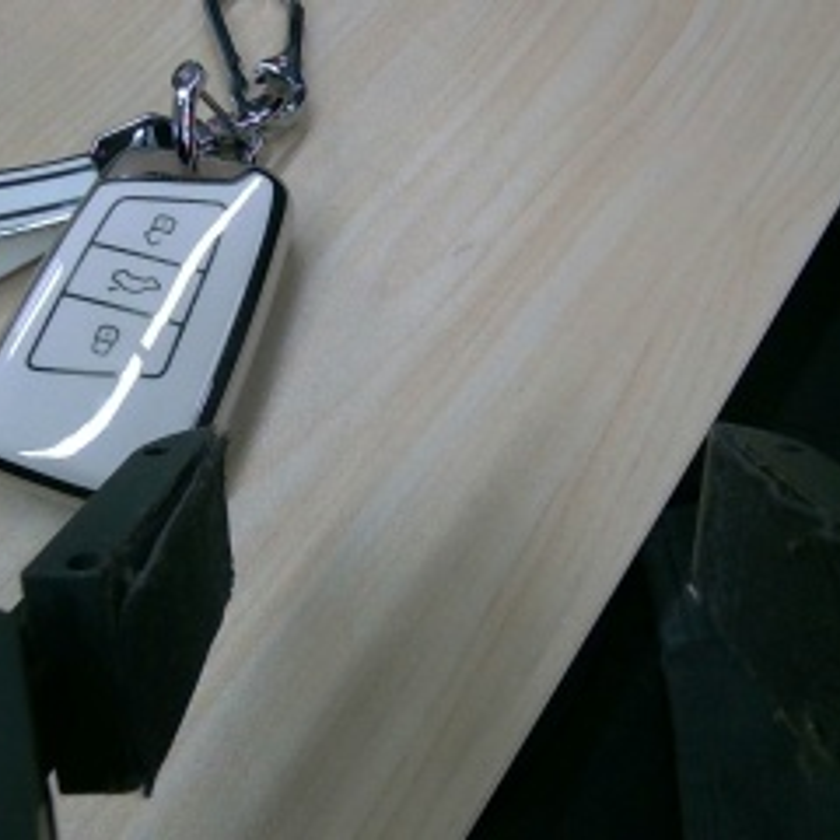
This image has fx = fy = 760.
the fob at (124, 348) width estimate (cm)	4
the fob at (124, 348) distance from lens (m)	0.13
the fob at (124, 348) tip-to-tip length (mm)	60
